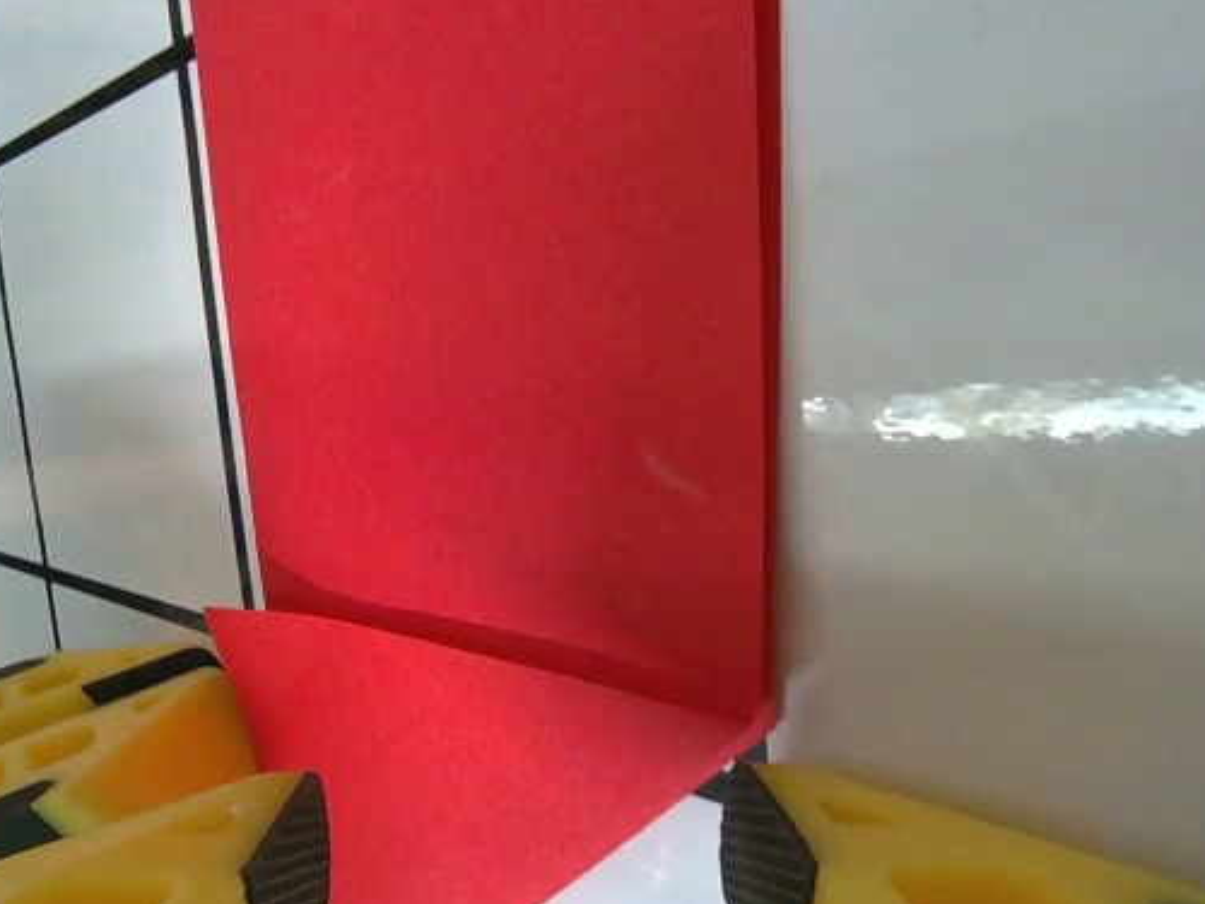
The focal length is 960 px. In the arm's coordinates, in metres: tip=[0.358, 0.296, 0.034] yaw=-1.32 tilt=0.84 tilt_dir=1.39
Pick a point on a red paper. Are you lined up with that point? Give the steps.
Red paper: pixel (492, 95)
Spot straight below the gripper: (638, 758)
Error right in the image ≈ -0.020 m
Error up in the image ≈ 0.073 m
Image right, in the arm's axes = (cos(yaw), sin(yaw)) = (cos(-1.32), sin(-1.32)) = (0.248, -0.969)
Image up, in the arm's axes = (-sin(yaw), cos(yaw)) = (0.969, 0.248)
Move = error right × image right + error up × image up = -0.020 × (0.248, -0.969) + 0.073 × (0.969, 0.248) = (0.066, 0.037) m
Target = tip + move = (0.358, 0.296) + (0.066, 0.037) = (0.424, 0.333) m
Distance to move = √(0.066² + 0.037²) = 0.076 m
Lined up (within 0.02 m)? 0.076 ≥ 0.02, so no
